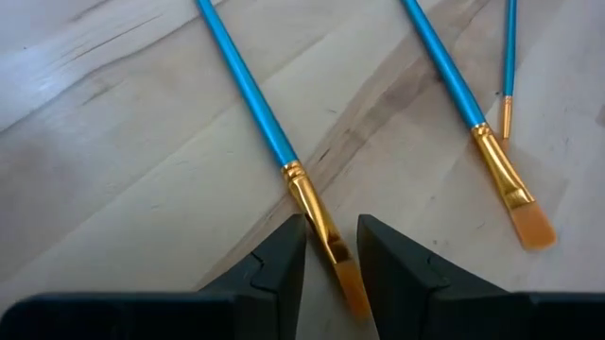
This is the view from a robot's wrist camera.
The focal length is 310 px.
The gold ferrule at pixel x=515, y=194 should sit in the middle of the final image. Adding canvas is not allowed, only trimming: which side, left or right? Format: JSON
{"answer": "left"}

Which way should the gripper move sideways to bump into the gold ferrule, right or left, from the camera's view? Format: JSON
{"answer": "right"}

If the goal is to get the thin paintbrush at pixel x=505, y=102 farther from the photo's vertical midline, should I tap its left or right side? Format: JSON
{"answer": "left"}

